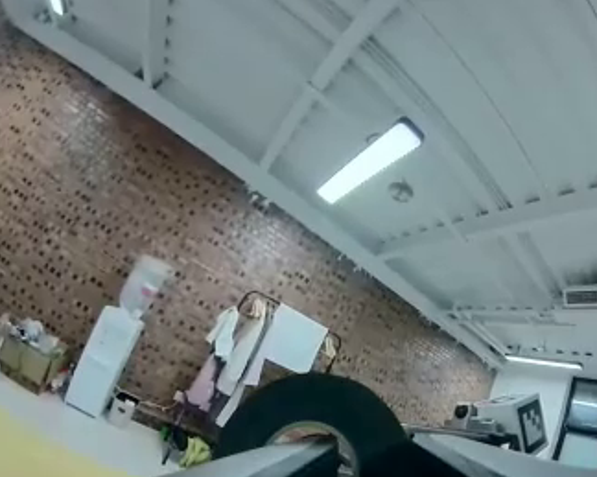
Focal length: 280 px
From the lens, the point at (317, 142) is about 2.62 metres away.
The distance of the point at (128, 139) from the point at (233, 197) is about 1.21 metres.
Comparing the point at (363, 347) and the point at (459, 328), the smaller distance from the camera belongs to the point at (363, 347).
